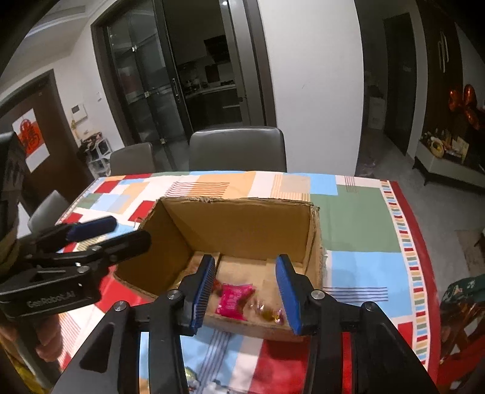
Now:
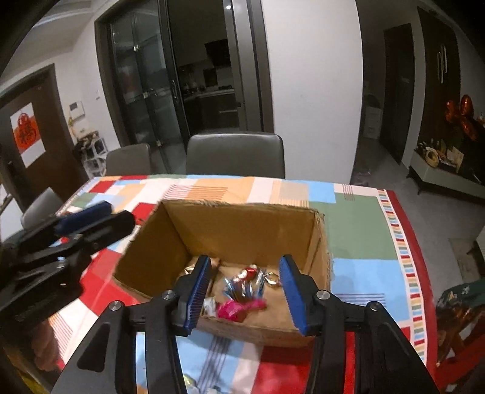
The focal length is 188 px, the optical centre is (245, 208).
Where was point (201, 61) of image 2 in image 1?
[201, 58]
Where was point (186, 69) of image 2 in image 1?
[188, 66]
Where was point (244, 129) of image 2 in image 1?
[247, 123]
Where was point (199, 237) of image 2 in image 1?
[199, 232]
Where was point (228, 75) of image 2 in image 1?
[229, 71]
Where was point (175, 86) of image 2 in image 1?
[175, 84]
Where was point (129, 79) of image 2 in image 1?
[130, 79]
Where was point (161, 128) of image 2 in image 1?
[164, 126]
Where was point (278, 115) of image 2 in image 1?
[280, 108]
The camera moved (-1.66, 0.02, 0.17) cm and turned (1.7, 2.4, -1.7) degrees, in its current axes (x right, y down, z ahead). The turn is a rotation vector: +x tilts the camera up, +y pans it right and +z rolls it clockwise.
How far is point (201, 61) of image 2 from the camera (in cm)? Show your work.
Match in image 1: (201, 58)
Lens distortion: too large to triangulate
Estimated depth ≈ 268.2 cm
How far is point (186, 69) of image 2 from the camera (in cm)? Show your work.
Match in image 1: (188, 66)
Lens distortion: too large to triangulate
Estimated depth ≈ 275.7 cm
